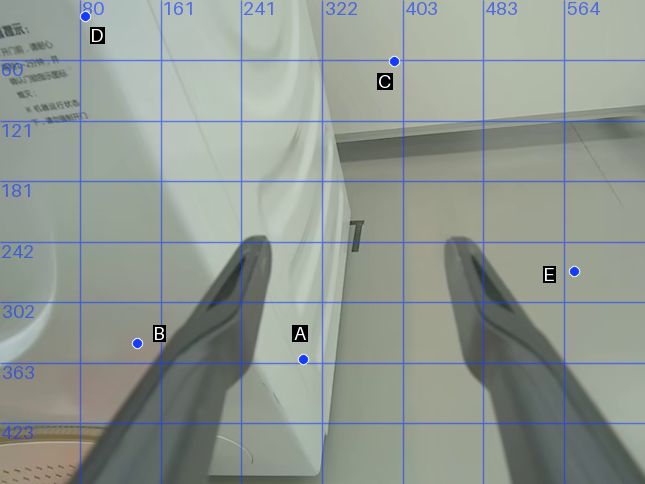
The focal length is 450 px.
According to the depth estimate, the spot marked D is 15.5 cm from the camera.
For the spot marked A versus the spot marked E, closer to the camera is the spot marked A.
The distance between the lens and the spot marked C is 68.7 cm.
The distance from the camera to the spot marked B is 28.2 cm.
